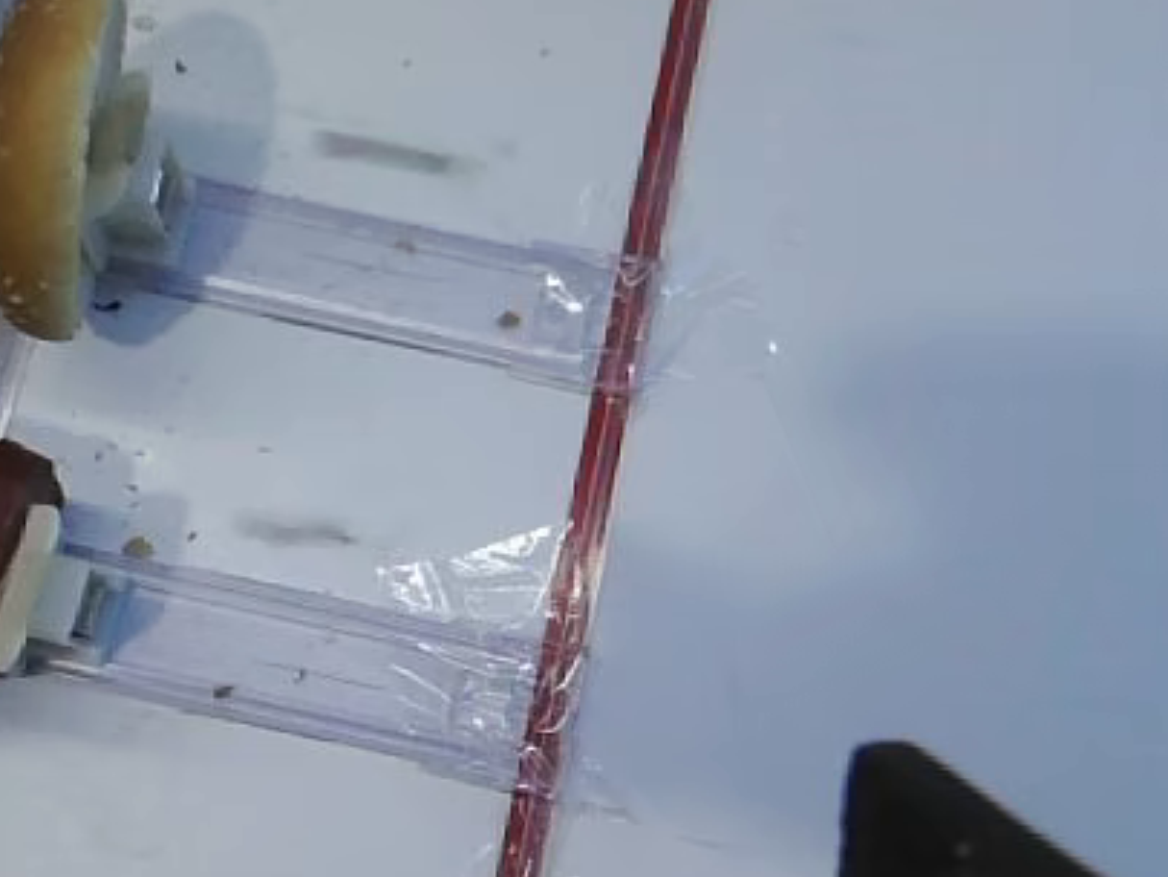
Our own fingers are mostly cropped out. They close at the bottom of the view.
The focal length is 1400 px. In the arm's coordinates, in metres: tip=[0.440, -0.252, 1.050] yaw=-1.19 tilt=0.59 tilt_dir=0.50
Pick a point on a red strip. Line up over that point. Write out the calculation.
Red strip: at (578, 566)
Going straight down, the gripper lands at: (466, 789)
Error right in the picture ≈ 0.030 m
Error up in the picture ≈ 0.058 m
Picture right, in the arm's axes = (cos(yaw), sin(yaw)) = (cos(-1.19), sin(-1.19)) = (0.372, -0.928)
Picture up, in the arm's axes = (-sin(yaw), cos(yaw)) = (0.928, 0.372)
Move = error right × picture right + error up × picture up = 0.030 × (0.372, -0.928) + 0.058 × (0.928, 0.372) = (0.065, -0.006) m
Goal = tip + move = (0.440, -0.252) + (0.065, -0.006) = (0.505, -0.258) m
Length of the move = √(0.065² + (-0.006)²) = 0.065 m
Lined up before moving (within 0.02 m)? 0.065 ≥ 0.02, so no
